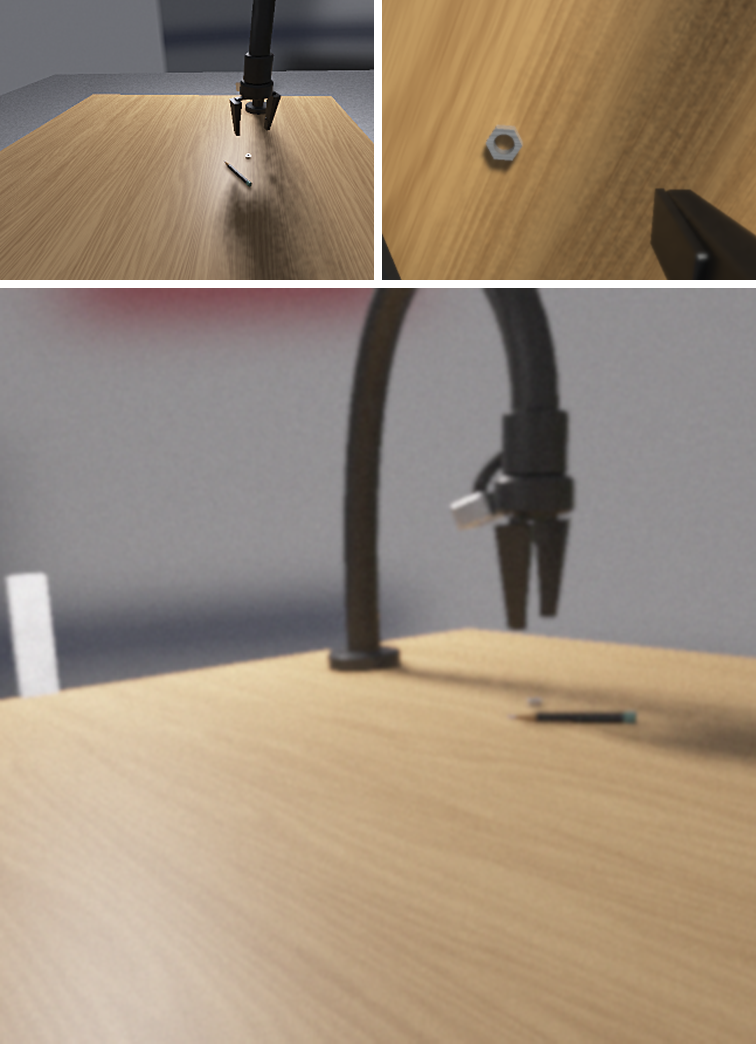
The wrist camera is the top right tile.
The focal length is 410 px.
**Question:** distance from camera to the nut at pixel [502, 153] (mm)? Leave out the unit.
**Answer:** 167

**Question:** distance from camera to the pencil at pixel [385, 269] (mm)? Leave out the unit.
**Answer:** 171

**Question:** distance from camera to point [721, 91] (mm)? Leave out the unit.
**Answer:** 172

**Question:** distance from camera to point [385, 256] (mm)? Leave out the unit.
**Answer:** 171

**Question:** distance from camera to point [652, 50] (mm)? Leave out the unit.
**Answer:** 166

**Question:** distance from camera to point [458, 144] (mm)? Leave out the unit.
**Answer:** 169

